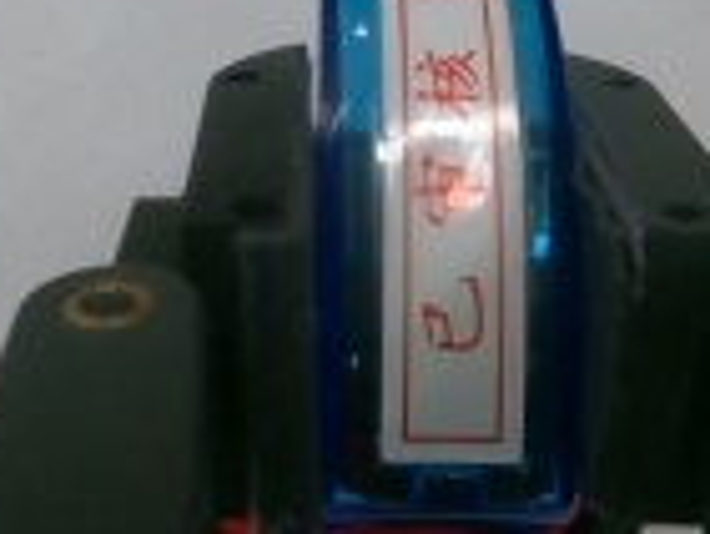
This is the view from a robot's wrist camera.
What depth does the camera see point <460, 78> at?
10.2cm
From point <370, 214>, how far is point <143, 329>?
2.8cm
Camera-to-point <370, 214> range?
9.8cm
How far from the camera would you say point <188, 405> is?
7.0cm
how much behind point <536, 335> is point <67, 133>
5.4cm
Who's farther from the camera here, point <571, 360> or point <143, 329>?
point <571, 360>
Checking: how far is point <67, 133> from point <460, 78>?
7.0cm
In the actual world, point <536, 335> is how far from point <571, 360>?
0.4cm
